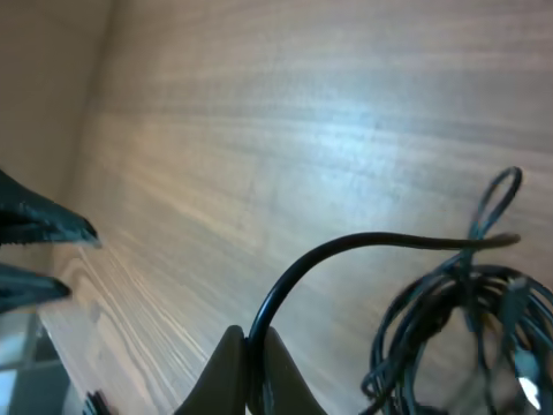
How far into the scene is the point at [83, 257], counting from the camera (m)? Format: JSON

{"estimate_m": 0.732}

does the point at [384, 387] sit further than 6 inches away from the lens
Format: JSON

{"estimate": true}

